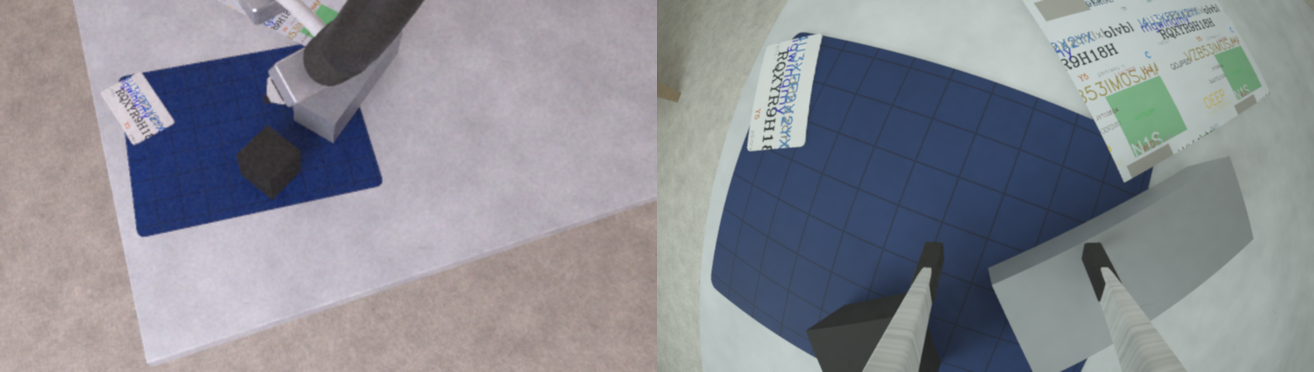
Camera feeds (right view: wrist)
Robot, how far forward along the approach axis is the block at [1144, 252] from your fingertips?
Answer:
Around 5mm
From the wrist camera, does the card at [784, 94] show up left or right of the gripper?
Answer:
Left
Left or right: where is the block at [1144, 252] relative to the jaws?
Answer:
Right
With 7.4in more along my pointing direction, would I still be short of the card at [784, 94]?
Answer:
No
